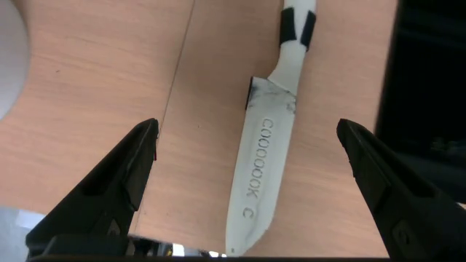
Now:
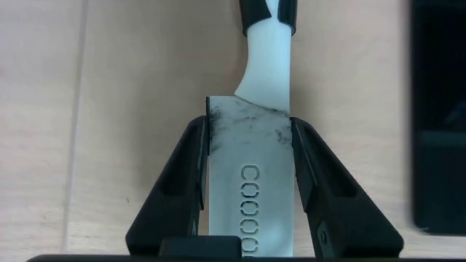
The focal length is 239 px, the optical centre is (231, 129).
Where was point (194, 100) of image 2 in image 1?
[246, 76]
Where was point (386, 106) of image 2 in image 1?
[369, 104]
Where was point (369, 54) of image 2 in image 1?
[364, 68]
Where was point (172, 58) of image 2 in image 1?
[237, 47]
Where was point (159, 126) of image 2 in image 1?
[221, 88]
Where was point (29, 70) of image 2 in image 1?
[148, 39]
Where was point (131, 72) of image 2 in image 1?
[210, 51]
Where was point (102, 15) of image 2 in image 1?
[198, 12]
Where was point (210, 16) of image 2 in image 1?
[265, 25]
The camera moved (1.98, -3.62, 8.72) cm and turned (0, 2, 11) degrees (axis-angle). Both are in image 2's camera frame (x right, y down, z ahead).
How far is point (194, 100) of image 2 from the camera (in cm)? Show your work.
In image 1: (246, 76)
Lens distortion: small
With the camera's turn undone = (246, 76) rotated by (0, -2, -11) degrees = (227, 75)
Shift in x = 227 − 194 = 33 px
Pixels from centre = 227 − 231 = -4 px
Depth = (focal length × move right − pixels from centre × move ahead) / shift = (239 × 1.98 − (-4) × 8.72) / 33 = (473.22 − (-34.88)) / 33 = 508.1 / 33 = 15.4 cm
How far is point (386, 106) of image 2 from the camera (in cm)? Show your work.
In image 1: (369, 104)
Lens distortion: small
With the camera's turn undone = (369, 104) rotated by (0, -2, -11) degrees = (351, 80)
Shift in x = 351 − 386 = -35 px
Pixels from centre = 351 − 231 = 120 px
Depth = (focal length × move right − pixels from centre × move ahead) / shift = (239 × 1.98 − 120 × 8.72) / (-35) = (473.22 − 1046.4) / (-35) = -573.18 / (-35) = 16.4 cm
